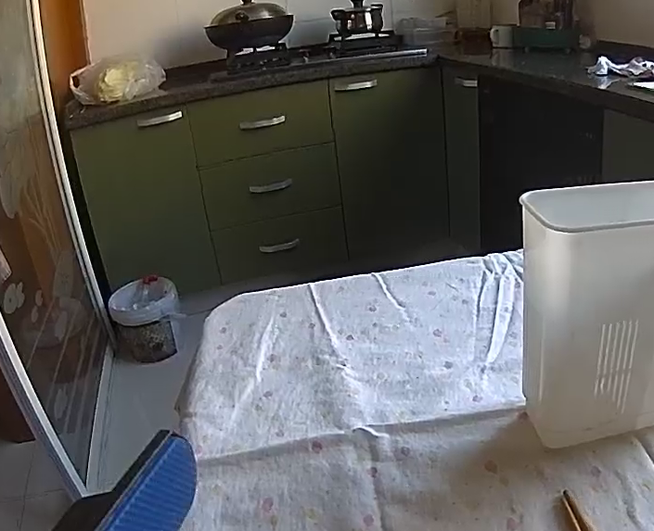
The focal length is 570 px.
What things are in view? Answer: cabinets, stove, pots, covered table, plastic containers
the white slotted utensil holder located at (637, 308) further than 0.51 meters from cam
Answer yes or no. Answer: No.
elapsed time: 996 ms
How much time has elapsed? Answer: The elapsed time is 996 ms.
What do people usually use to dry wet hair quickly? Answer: a hair dryer
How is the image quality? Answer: slightly soft, with uneven light
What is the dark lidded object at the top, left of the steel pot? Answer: wok
